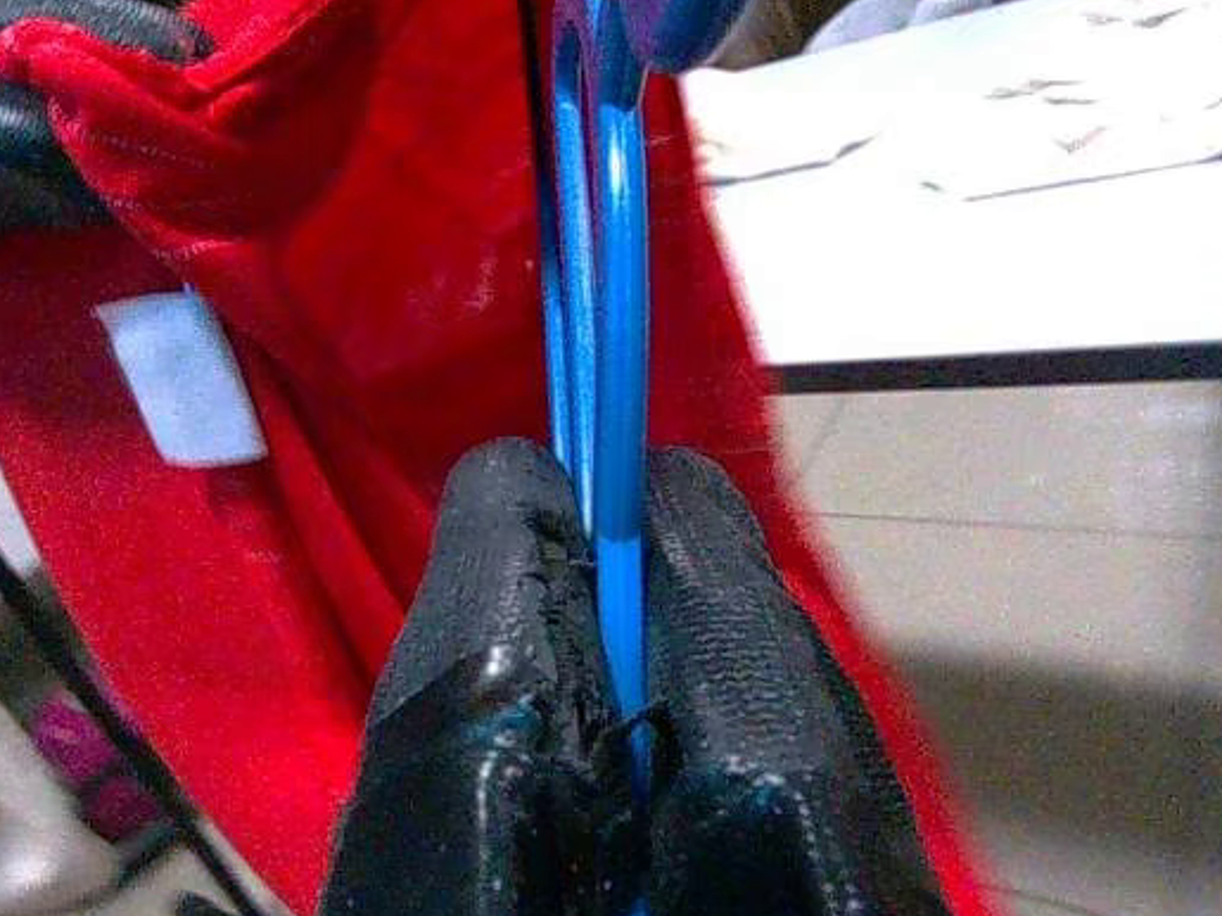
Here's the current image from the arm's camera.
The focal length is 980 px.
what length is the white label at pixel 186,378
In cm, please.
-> 2.8 cm
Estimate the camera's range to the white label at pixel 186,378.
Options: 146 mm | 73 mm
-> 146 mm
